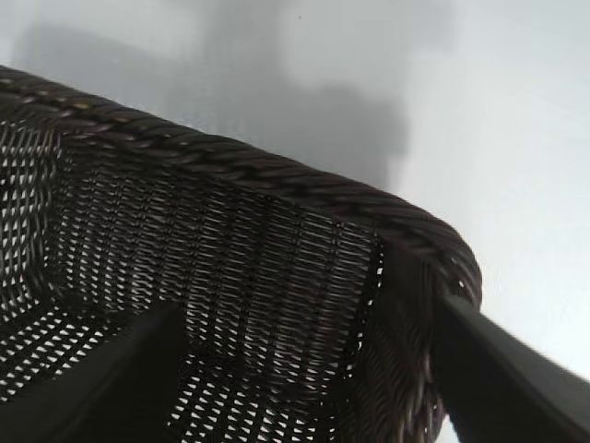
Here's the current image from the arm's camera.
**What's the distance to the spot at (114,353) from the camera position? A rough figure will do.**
Maybe 9 cm.

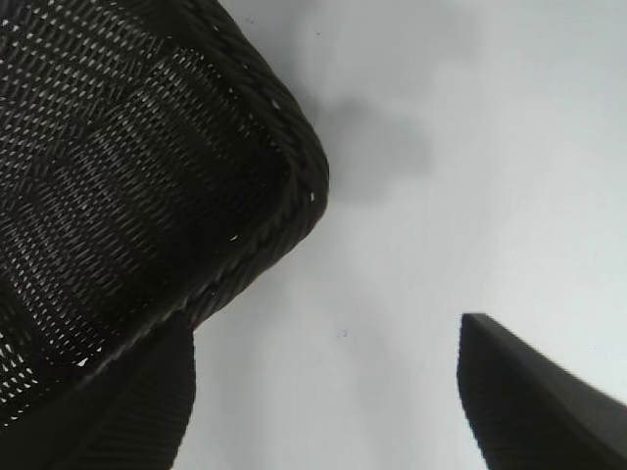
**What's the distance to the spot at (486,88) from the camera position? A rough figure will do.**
Maybe 29 cm.

